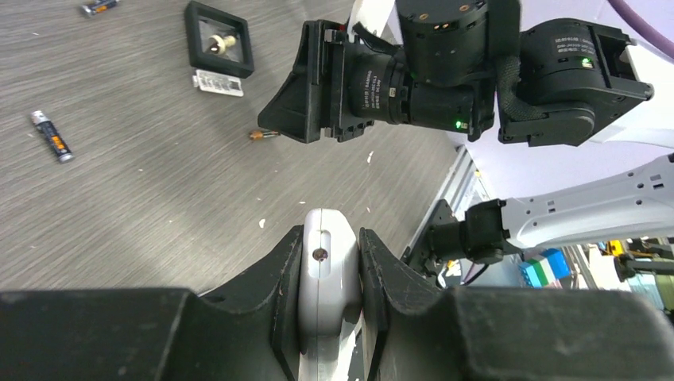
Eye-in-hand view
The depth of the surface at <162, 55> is 35.0 cm.
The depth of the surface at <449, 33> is 19.8 cm.
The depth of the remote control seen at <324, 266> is 10.8 cm.
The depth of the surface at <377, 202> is 53.4 cm.
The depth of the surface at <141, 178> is 30.7 cm.
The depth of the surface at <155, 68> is 34.2 cm.
